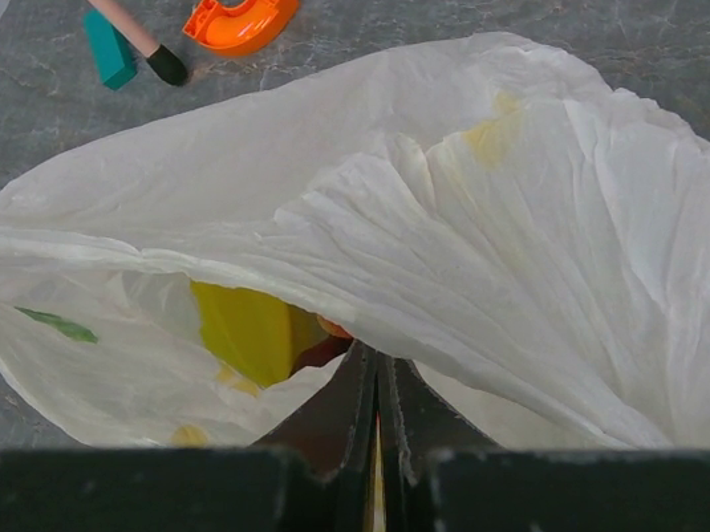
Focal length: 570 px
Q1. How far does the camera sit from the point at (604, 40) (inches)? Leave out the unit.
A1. 12.3

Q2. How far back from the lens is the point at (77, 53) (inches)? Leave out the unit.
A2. 19.8

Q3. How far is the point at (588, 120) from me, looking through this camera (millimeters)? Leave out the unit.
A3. 119

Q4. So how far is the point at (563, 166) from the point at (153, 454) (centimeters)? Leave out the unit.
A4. 10.7

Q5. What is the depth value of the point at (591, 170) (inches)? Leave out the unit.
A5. 4.6

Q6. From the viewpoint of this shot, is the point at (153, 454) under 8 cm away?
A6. Yes.

